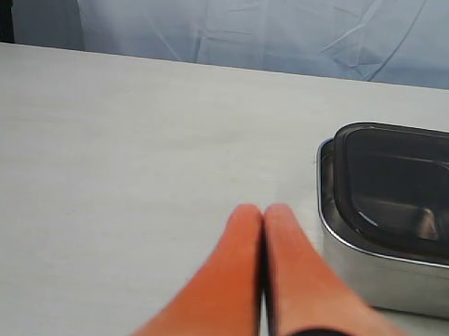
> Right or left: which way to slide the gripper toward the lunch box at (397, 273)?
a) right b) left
a
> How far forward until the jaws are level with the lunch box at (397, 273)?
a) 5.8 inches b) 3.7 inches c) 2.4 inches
a
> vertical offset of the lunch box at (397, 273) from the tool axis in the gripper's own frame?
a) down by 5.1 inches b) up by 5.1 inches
a
